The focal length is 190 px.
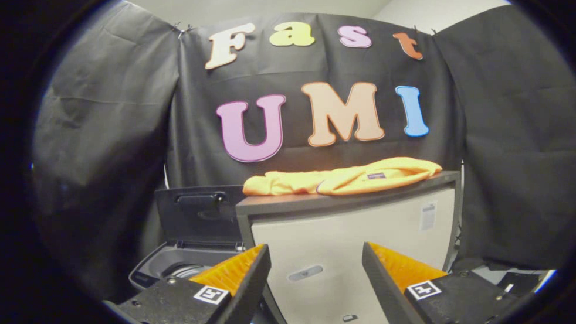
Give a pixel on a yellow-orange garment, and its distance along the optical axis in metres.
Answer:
(344, 178), 0.253 metres

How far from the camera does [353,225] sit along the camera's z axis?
23.8 centimetres

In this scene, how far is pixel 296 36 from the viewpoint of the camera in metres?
0.776

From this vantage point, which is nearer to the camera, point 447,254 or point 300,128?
point 447,254

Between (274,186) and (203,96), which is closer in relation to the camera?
(274,186)

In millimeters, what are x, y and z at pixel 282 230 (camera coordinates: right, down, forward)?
(-10, 102, 236)

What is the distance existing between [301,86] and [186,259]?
866mm

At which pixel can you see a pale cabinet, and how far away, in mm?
(349, 253), 237 mm

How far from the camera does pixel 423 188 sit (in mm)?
235

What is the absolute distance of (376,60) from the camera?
76.8 centimetres

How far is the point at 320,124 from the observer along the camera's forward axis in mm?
737

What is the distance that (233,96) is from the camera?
769 millimetres

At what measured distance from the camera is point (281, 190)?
280 mm

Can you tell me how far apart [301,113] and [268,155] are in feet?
0.757

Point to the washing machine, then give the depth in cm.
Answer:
[173,265], 47.5 cm

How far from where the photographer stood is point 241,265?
11.0 cm

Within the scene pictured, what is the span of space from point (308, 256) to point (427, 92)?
3.494 ft

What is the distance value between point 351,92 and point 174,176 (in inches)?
34.00

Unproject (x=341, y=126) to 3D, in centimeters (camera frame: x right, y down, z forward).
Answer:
(20.9, -16.3, 73.7)

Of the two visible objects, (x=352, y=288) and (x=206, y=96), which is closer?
(x=352, y=288)
